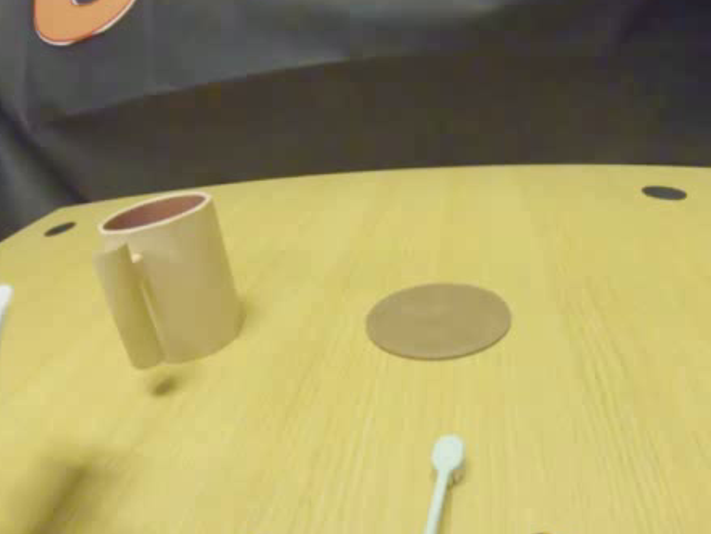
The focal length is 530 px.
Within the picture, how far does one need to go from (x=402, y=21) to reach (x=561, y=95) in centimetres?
23.5

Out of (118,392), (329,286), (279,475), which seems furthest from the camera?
(329,286)

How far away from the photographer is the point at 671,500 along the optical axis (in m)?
0.150

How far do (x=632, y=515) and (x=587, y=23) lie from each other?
62.6cm

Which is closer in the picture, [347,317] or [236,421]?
[236,421]

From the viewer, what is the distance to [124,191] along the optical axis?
850 mm

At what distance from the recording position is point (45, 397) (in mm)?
292

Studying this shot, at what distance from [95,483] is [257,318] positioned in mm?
173

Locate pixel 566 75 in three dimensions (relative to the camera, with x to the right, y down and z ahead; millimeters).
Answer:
(261, -287, 581)

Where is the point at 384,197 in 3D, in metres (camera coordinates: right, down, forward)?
(0.033, -0.093, 0.601)

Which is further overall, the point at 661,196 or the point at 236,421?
the point at 661,196

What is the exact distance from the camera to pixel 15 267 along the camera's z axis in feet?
2.035

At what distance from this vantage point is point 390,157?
71.5 centimetres

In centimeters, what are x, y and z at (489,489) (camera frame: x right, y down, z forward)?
(5.2, 9.8, 17.9)

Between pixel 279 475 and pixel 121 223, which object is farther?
pixel 121 223

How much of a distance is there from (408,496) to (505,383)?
89 millimetres

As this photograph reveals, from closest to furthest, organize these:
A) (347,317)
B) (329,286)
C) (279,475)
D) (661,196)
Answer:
(279,475), (347,317), (329,286), (661,196)

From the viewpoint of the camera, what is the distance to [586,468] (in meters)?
0.179

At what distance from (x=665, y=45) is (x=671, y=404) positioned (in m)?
0.557

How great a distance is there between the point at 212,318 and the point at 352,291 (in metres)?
0.107

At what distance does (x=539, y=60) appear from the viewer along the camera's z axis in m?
0.582

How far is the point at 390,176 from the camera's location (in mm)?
690

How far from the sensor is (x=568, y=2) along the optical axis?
0.527 m
